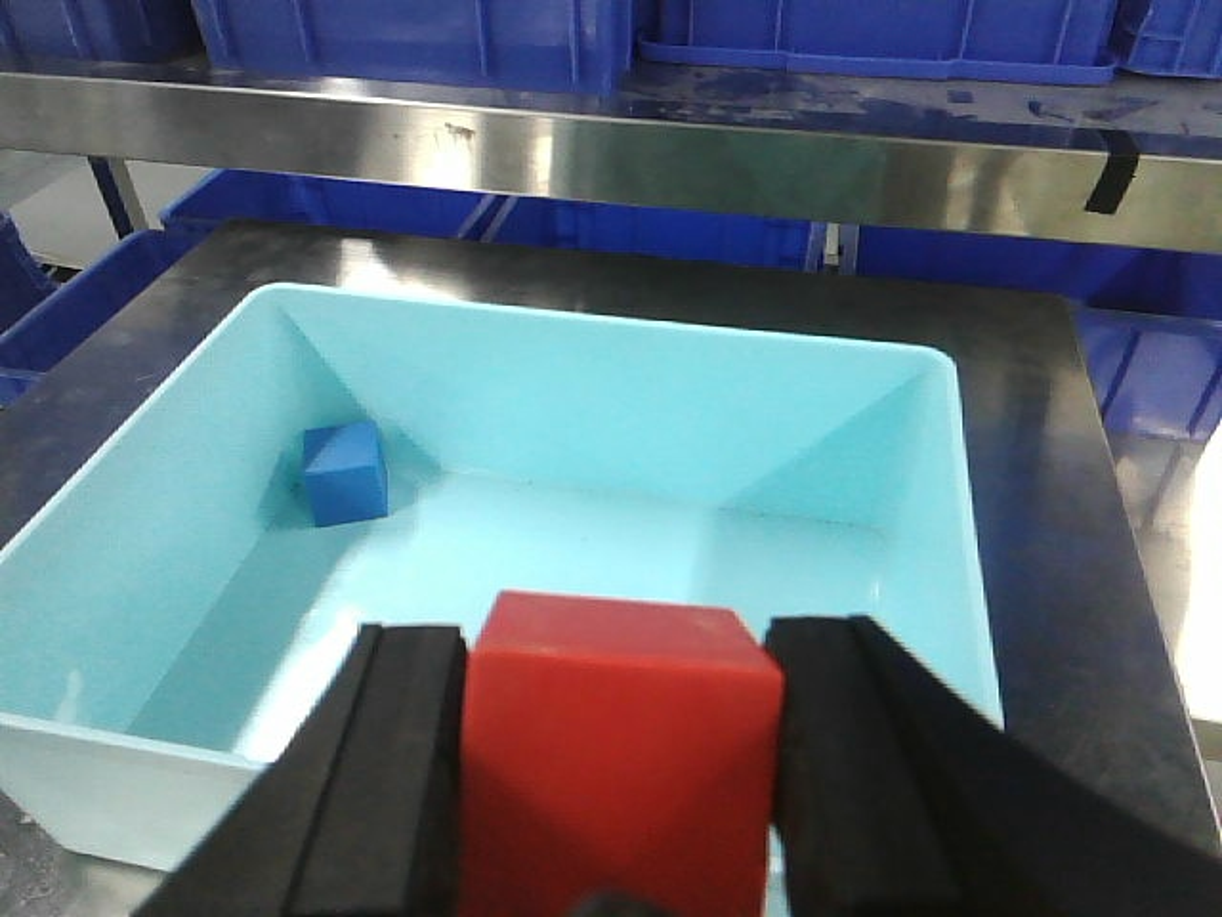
- Determine the distance from the small blue cube at pixel (340, 467) to the red cube at pixel (621, 721).
(1) 1355 mm
(2) 703 mm
(3) 365 mm
- (3)
- How wide is the small blue cube at pixel (340, 467) where the fingers would close on it?
(1) 36 mm
(2) 8 mm
(3) 17 mm
(4) 75 mm
- (1)
